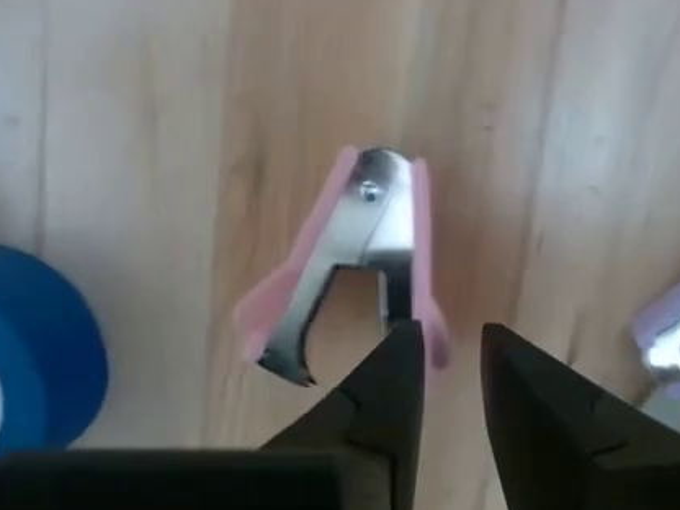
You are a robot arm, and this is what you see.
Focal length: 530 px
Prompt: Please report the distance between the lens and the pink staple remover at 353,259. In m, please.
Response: Close to 0.119 m.

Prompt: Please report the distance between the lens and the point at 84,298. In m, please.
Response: Close to 0.145 m.

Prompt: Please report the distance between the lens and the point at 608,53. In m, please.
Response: Close to 0.116 m.

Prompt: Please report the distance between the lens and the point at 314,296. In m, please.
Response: Close to 0.122 m.

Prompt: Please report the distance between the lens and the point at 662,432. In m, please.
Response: Close to 0.059 m.

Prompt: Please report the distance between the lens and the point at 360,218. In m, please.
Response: Close to 0.118 m.

